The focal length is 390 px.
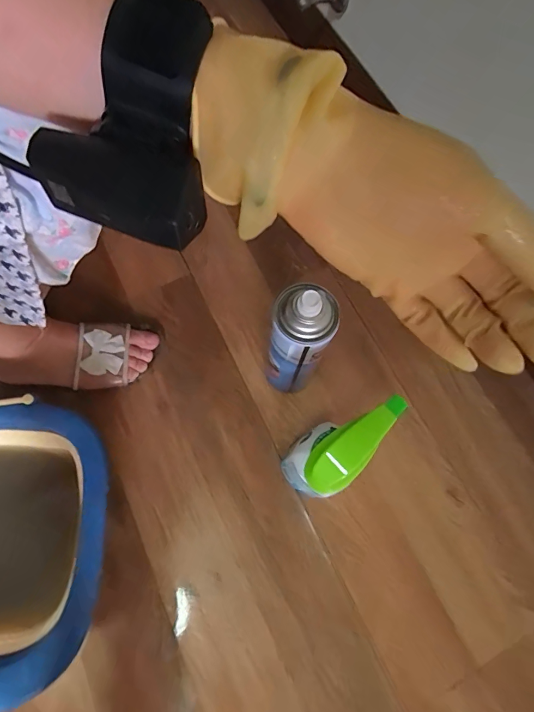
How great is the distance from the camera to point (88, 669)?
0.440 m

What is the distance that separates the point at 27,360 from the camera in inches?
19.25

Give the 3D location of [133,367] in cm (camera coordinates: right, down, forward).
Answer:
(-17.7, 1.5, 52.4)

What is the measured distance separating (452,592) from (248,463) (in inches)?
11.38

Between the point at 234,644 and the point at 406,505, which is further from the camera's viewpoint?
the point at 406,505

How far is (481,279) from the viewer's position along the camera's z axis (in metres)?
0.196

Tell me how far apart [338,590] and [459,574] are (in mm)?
151

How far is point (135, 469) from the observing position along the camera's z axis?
50.8 centimetres

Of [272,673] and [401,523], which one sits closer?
[272,673]

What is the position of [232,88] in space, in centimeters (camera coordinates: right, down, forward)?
(-1.3, -10.2, 15.0)

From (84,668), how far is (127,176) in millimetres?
526

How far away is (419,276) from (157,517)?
437 mm

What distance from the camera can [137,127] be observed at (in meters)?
0.159

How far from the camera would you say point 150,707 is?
1.423 feet

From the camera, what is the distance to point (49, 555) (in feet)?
1.780

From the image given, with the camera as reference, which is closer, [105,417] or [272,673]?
[272,673]

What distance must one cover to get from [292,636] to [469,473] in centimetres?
29.7

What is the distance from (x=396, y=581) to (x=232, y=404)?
0.296 meters

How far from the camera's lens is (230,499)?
0.496 meters

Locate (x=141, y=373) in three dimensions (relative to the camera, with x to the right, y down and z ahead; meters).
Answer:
(-0.169, 0.024, 0.532)

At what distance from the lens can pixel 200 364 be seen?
0.548m
